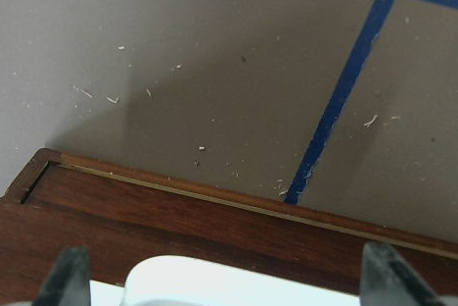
Question: You're looking through the wrist camera. How would you move to aim straight at the handle at (205,291)?
Answer: Left: 0.7 cm / down: 1.9 cm

